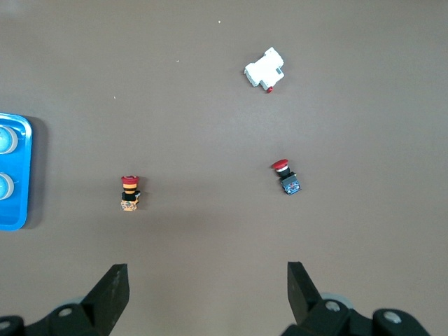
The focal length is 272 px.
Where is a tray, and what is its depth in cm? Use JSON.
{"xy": [15, 210], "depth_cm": 63.5}
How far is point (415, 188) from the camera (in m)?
0.65
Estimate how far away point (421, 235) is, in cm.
66.3
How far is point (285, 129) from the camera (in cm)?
63.4
